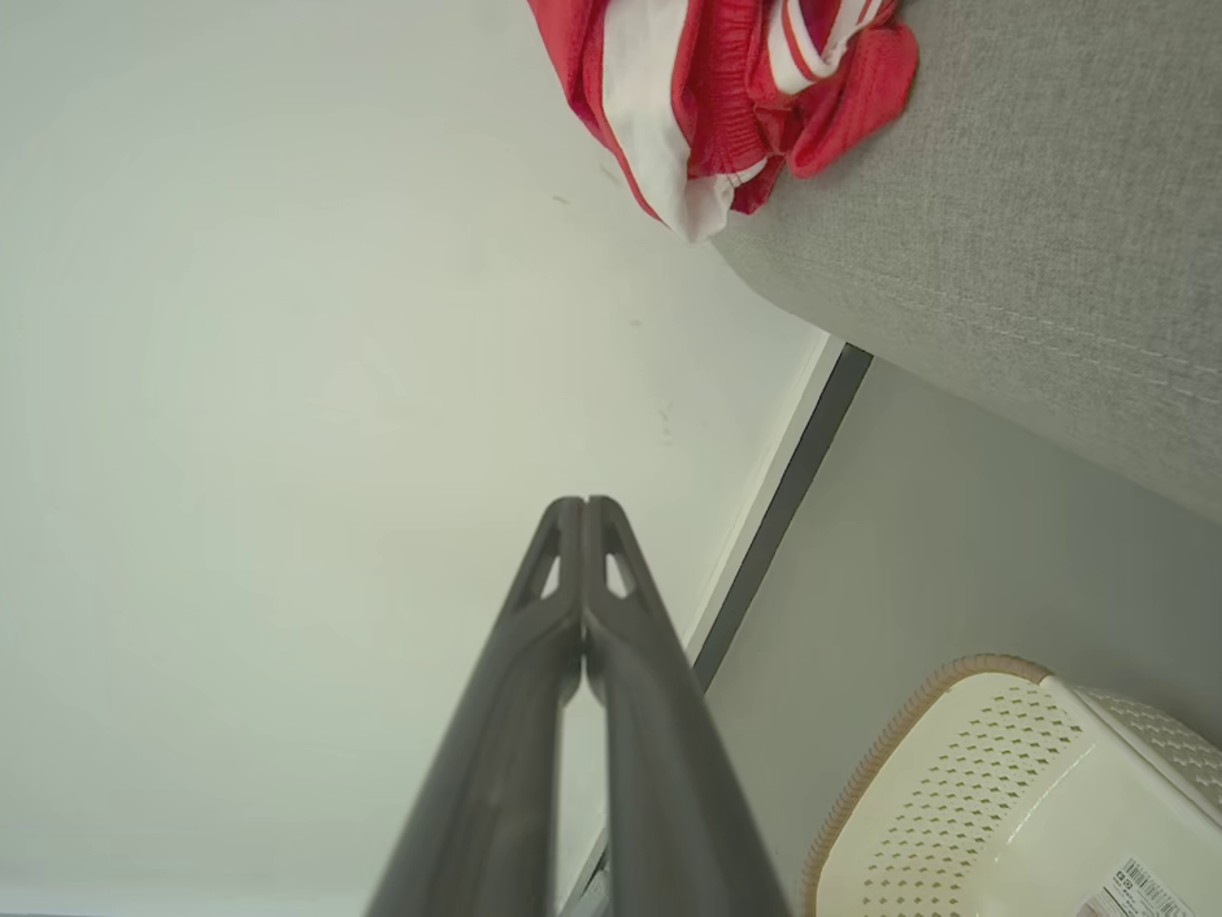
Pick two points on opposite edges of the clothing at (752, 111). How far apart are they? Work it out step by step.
Actual span ~ 13.2 cm
Edge pixels: (574, 111), (900, 111)
Apparent span = 900 - 574 = 326 px
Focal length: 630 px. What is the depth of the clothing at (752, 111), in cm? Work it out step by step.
Distance from the camera = focal length * actual span / apparent span = 630 * 13.2 / 326 = 25.5 cm
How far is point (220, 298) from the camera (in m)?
0.558
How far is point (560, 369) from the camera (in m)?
0.647
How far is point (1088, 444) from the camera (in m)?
0.218
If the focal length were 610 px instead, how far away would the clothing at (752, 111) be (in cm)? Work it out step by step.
Distance from the camera = focal length * actual span / apparent span = 610 * 13.2 / 326 = 24.7 cm
